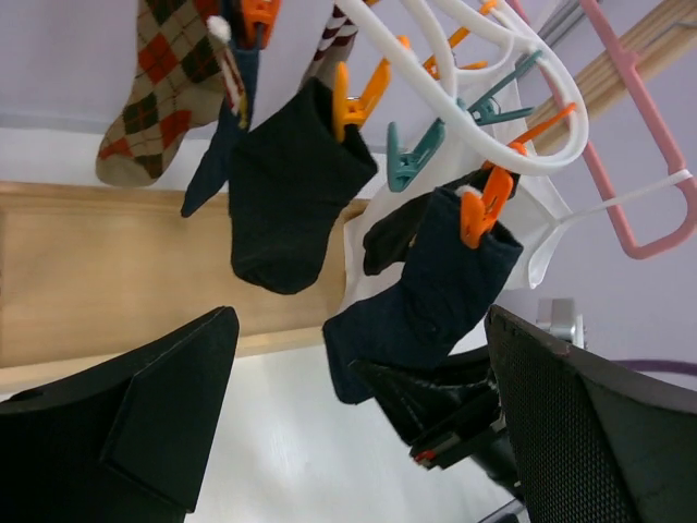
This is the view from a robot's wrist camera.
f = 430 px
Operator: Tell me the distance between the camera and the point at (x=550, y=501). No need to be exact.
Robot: 98 mm from the camera.
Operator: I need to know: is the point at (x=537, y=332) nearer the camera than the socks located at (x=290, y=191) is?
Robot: yes
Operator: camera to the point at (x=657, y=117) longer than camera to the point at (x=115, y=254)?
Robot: no
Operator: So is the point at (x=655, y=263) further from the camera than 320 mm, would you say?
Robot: yes
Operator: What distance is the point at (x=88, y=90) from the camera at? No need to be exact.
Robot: Maybe 593 mm.
